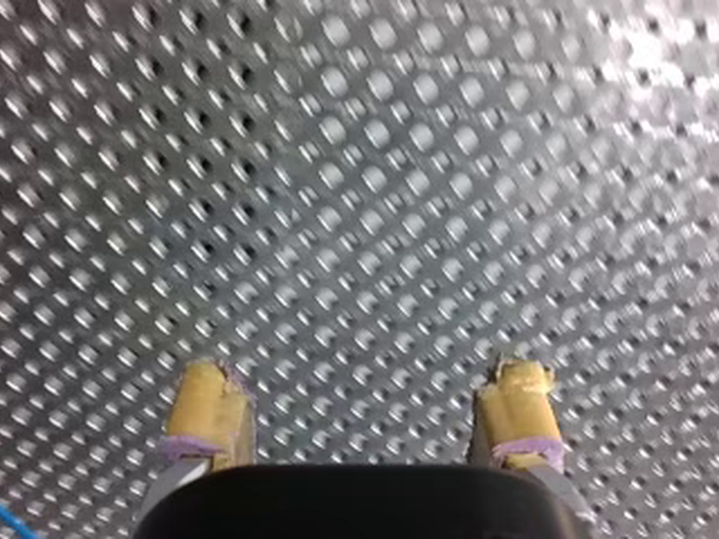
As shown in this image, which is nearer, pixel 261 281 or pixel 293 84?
pixel 293 84

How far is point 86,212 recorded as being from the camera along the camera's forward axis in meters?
0.320

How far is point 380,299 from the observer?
0.329 metres

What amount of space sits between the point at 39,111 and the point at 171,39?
70mm

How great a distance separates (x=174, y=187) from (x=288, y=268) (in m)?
0.065

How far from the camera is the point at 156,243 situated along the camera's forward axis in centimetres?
32.4

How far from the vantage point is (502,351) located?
0.336 meters

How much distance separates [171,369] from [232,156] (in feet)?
0.382

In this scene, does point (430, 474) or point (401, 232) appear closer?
point (430, 474)

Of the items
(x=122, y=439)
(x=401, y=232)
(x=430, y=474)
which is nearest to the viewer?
(x=430, y=474)

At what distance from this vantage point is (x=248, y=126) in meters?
0.304

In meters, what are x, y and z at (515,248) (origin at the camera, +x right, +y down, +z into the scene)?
(0.073, -0.010, 0.318)

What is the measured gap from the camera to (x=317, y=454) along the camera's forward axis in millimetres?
361

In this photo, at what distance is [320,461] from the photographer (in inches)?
14.21

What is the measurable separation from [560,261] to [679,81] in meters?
0.090

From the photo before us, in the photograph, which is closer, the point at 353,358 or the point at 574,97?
the point at 574,97

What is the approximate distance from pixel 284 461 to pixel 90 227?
156 millimetres

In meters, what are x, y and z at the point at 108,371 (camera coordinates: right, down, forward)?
(-0.130, 0.053, 0.350)

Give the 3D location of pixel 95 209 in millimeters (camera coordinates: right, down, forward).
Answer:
(-124, -28, 320)

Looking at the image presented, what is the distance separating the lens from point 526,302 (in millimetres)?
326

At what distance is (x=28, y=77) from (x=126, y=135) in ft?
0.156

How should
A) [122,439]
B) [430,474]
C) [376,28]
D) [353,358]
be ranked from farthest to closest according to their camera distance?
[122,439] > [353,358] > [376,28] > [430,474]

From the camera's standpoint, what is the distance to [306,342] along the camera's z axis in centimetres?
33.9
